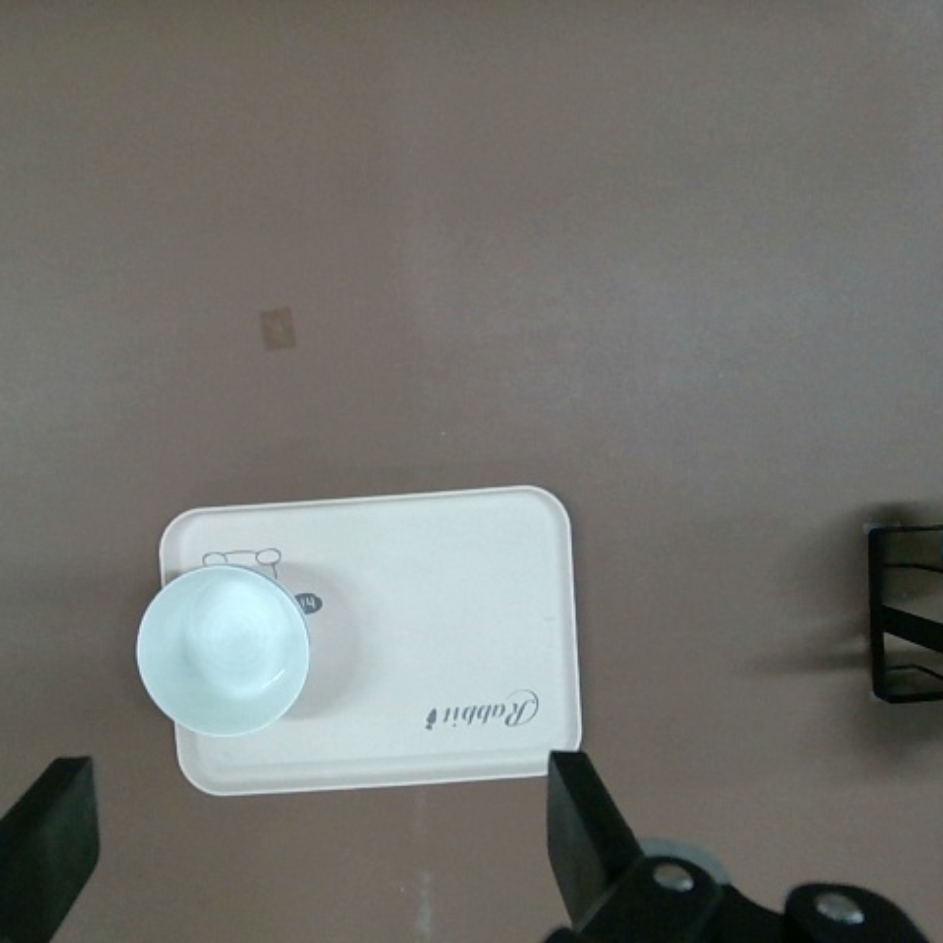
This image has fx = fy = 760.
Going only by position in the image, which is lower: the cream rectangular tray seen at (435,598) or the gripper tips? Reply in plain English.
In the image, the gripper tips appear lower than the cream rectangular tray seen at (435,598).
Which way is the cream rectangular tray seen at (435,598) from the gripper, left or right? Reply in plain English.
Right!
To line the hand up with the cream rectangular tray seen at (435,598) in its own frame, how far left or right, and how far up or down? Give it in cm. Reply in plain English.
You'd move 5.6 centimetres right and 6.3 centimetres down.
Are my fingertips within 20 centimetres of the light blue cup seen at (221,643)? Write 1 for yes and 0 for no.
0
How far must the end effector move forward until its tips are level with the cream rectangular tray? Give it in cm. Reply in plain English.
It's 40.6 centimetres.
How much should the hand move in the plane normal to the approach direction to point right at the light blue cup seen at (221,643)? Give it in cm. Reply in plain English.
The gripper should go 10.3 centimetres left and 9.4 centimetres down.
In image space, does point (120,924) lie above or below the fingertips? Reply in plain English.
Point (120,924) appears below the fingertips in the photo.
